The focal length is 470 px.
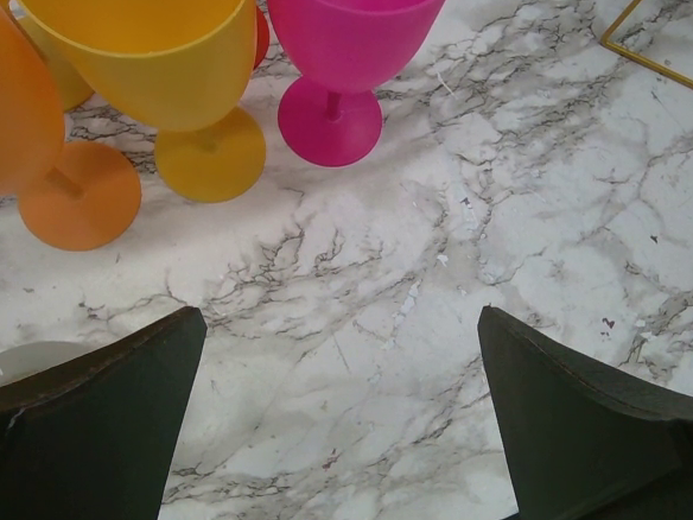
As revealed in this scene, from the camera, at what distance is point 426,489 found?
0.300 meters

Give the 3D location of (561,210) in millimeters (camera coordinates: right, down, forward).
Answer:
(163, -37, 345)

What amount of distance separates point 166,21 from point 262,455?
251 mm

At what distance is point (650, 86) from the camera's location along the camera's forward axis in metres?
0.374

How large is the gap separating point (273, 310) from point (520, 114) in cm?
23.9

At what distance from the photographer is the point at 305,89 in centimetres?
33.8

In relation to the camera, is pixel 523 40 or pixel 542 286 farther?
pixel 523 40

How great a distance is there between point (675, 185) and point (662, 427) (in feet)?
1.256

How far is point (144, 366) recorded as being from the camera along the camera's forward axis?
11.0cm

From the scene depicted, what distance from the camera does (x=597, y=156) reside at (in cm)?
35.7

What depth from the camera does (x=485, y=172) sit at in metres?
0.344

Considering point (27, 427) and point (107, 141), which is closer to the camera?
point (27, 427)

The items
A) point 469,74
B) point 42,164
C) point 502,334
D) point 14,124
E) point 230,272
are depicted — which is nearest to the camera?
point 502,334

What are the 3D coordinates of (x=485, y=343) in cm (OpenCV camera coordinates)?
(4.3, 2.6, 14.2)

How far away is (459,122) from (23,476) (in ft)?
1.107

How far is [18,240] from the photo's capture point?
11.86 inches

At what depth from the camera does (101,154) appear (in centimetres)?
31.4
